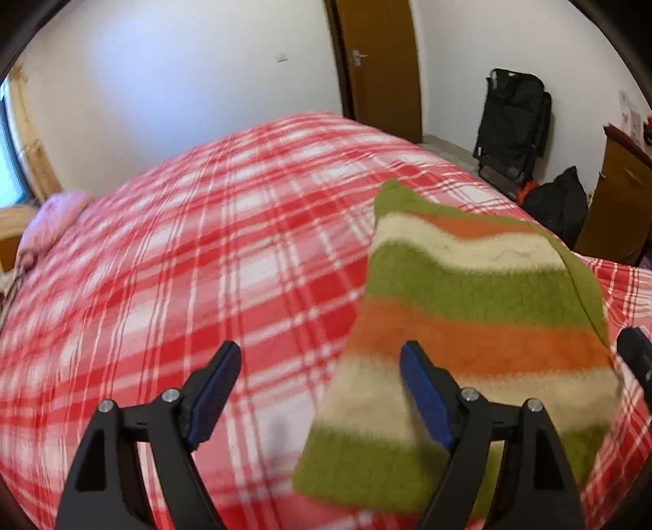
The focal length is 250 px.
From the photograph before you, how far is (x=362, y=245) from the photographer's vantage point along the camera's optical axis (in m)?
0.273

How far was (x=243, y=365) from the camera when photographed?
0.635ft

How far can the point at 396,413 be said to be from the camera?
108mm

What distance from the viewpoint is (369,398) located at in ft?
0.379

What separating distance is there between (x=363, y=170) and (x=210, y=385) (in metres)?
0.419

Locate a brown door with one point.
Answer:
(379, 61)

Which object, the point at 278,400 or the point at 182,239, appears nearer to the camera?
the point at 278,400

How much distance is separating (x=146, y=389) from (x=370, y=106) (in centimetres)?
238.0

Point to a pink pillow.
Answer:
(53, 220)

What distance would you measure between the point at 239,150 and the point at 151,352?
67.9 cm

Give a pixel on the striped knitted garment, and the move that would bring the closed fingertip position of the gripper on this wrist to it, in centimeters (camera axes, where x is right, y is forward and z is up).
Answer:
(469,310), offset (9.7, 0.8, 1.4)

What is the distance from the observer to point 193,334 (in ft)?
0.731

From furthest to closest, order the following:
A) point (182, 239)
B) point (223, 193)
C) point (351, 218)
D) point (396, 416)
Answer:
point (223, 193) > point (182, 239) > point (351, 218) > point (396, 416)

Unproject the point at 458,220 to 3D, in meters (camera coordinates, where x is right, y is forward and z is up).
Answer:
(0.128, 0.199, 0.052)

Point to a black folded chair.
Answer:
(514, 126)

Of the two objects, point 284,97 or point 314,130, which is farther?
point 284,97

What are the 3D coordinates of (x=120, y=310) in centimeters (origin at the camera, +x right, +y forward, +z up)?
(-27.6, 26.5, -4.6)

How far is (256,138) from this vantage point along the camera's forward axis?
0.751 metres

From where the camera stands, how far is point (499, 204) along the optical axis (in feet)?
0.954

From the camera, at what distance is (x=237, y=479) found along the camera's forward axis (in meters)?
0.126

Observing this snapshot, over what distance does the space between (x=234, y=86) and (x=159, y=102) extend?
629 mm
